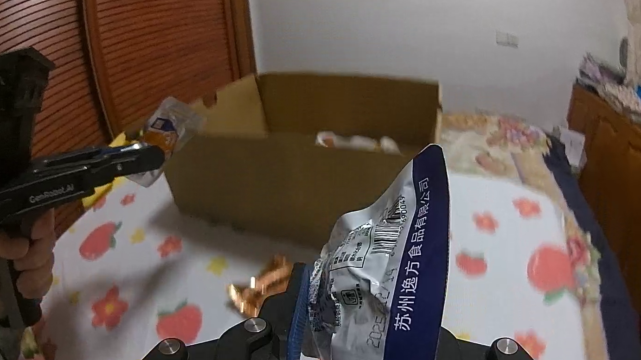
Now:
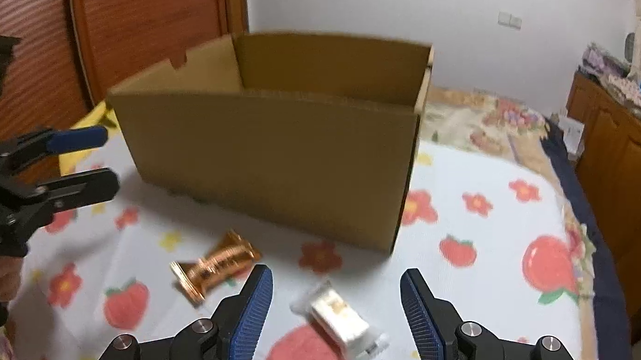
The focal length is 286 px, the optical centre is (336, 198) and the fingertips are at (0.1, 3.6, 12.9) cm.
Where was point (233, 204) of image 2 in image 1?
[271, 232]
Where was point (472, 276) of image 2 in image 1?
[484, 284]
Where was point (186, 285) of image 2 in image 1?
[241, 305]
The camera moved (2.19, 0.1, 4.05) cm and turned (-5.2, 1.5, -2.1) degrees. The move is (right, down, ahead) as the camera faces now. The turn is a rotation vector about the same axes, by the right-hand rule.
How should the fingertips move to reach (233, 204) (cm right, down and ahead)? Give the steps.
Match in image 1: (271, 232)
Lens distortion: too large to triangulate
Depth by eye ≈ 25.2 cm
Right of the camera ≈ -9.5 cm
Down from the camera ≈ 0.6 cm
Offset = (right, down, depth) - fingertips = (-9.5, 0.6, 25.2) - (0.1, 3.6, 12.9) = (-9.6, -3.0, 12.3) cm
Between the fingers? no
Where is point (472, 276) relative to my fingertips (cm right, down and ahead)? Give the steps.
Match in image 1: (484, 284)
Lens distortion: too large to triangulate
Depth by eye ≈ 20.5 cm
Right of the camera ≈ 10.9 cm
Down from the camera ≈ 6.3 cm
Offset = (right, down, depth) - fingertips = (10.9, 6.3, 20.5) - (0.1, 3.6, 12.9) = (10.8, 2.7, 7.6) cm
Between the fingers? no
